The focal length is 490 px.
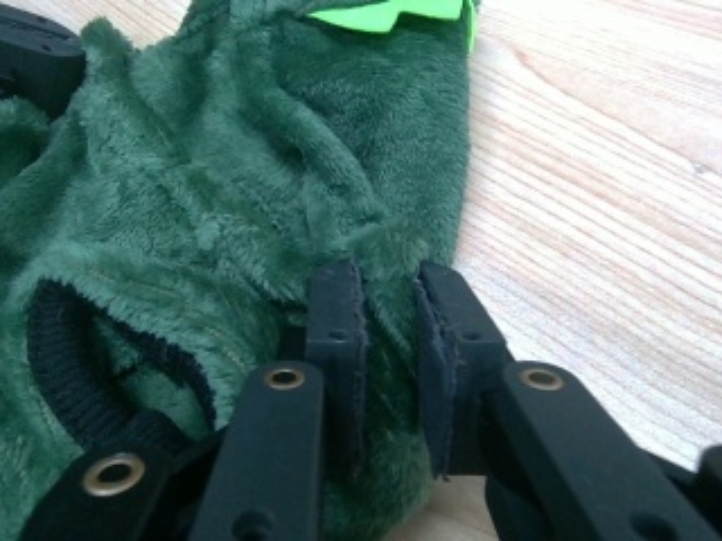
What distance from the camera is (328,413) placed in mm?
71

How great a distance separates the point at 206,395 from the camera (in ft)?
0.272

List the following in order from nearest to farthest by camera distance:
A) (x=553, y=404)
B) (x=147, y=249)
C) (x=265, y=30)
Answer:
(x=553, y=404) < (x=147, y=249) < (x=265, y=30)

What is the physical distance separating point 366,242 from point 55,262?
0.058 m

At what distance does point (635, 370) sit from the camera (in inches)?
4.15

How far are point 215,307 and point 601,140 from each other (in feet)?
0.344

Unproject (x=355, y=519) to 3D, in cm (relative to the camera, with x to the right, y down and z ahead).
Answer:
(-0.1, 4.0, 7.9)

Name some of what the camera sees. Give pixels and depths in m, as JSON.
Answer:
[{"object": "fleece", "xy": [204, 204], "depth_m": 0.097}]

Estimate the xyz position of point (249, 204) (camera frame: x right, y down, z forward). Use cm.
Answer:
(-2.4, -1.4, 10.3)

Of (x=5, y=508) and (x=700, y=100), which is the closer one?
(x=5, y=508)

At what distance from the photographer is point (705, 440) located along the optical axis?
0.324 ft

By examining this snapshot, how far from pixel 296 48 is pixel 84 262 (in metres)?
0.067

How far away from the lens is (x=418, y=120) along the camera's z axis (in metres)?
0.103

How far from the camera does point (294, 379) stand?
0.069 metres

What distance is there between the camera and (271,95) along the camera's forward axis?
11.3 cm

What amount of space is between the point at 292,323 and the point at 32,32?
0.119 m

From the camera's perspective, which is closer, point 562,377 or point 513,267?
point 562,377

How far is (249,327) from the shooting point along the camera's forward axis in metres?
0.087
